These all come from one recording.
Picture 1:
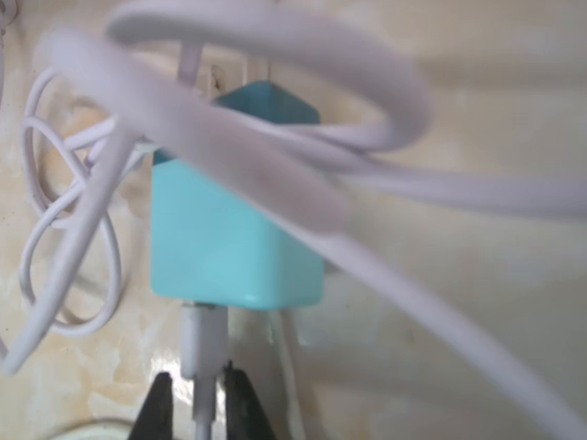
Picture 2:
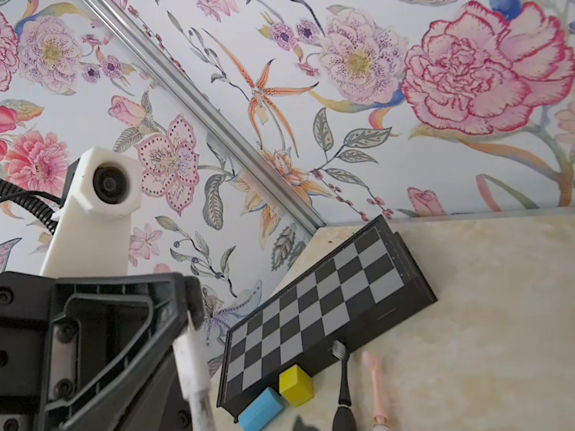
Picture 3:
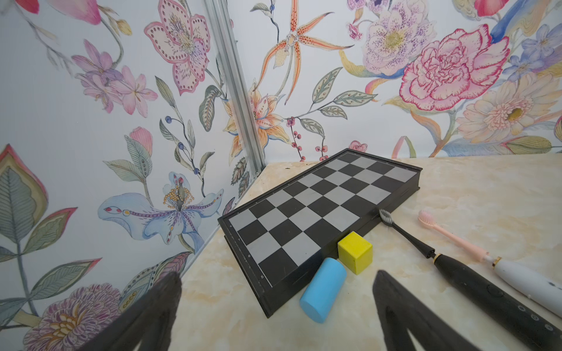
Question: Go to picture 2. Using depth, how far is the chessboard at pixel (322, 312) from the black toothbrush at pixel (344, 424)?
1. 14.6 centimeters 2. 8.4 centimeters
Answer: 1. 14.6 centimeters

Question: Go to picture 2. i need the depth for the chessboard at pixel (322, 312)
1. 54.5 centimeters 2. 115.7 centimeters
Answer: 1. 54.5 centimeters

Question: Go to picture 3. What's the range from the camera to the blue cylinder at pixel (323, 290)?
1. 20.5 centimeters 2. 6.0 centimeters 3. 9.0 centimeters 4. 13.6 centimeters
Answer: 1. 20.5 centimeters

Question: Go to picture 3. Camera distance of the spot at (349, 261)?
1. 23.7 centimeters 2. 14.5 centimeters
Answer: 1. 23.7 centimeters

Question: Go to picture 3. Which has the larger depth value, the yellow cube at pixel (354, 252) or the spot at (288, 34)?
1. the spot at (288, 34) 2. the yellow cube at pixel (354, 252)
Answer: 1. the spot at (288, 34)

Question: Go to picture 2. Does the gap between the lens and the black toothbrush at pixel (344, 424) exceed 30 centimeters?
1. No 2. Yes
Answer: 2. Yes

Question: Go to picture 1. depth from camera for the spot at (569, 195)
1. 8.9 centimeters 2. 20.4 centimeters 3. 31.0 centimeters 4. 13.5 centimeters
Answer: 1. 8.9 centimeters

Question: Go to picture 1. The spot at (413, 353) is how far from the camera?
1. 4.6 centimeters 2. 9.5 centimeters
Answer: 2. 9.5 centimeters

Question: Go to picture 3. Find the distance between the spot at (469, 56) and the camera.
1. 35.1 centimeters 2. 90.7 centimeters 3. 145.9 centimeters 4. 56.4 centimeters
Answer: 1. 35.1 centimeters

